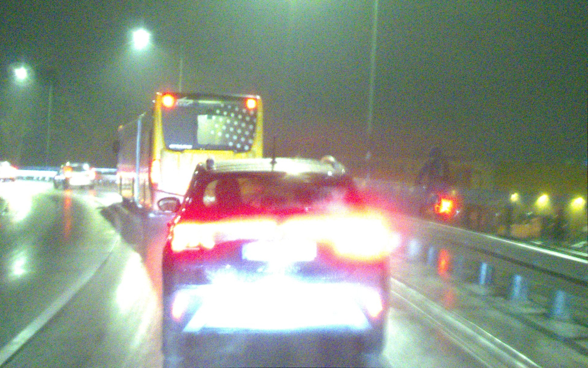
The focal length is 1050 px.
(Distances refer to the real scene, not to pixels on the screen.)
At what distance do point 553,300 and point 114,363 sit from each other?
16.8ft

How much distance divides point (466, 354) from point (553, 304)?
2364 mm

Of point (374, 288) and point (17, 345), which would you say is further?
point (17, 345)

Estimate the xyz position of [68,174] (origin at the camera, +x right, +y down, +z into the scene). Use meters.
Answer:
(-12.13, -0.28, 56.84)

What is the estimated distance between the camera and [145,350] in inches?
275

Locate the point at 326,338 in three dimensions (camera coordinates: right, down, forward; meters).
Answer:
(0.23, 1.05, 7.04)

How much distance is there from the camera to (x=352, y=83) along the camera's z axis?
23.6 feet

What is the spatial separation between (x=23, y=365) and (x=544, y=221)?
12566mm

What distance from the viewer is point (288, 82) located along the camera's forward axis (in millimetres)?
7151

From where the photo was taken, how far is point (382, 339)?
7.07 metres

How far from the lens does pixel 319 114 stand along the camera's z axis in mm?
7085

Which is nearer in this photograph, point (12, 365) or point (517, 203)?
point (12, 365)

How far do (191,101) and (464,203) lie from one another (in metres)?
6.44

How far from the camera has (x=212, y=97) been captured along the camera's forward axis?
23.0 m

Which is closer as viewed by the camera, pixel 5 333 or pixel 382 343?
pixel 382 343

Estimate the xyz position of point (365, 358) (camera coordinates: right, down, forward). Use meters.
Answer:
(0.51, 1.22, 7.25)

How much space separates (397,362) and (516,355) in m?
1.39

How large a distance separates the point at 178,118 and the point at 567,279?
1520 centimetres

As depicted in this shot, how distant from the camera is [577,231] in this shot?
1708 centimetres

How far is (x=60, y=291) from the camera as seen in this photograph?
484 inches

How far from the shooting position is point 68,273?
46.1 ft

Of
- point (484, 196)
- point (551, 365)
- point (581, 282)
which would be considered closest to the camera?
point (551, 365)

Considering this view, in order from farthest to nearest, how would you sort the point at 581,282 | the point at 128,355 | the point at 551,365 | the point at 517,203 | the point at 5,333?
the point at 517,203, the point at 5,333, the point at 581,282, the point at 551,365, the point at 128,355
